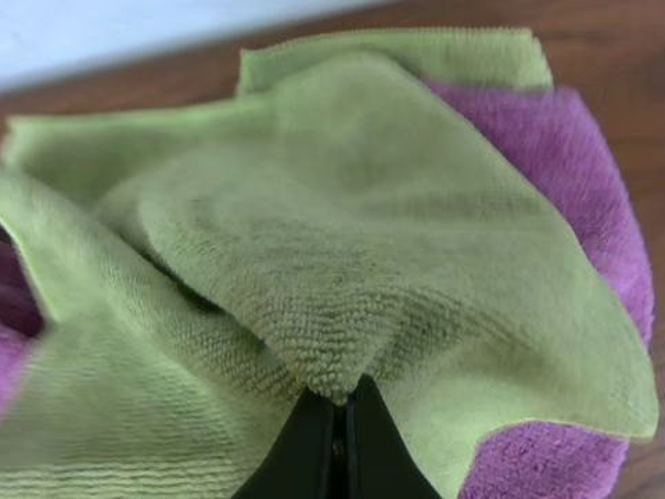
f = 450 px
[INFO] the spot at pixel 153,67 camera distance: 0.257 m
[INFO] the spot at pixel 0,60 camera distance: 0.254 m
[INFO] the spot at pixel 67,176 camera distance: 0.221 m
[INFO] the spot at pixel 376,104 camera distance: 0.204 m
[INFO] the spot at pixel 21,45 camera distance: 0.250 m
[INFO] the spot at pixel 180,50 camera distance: 0.261 m
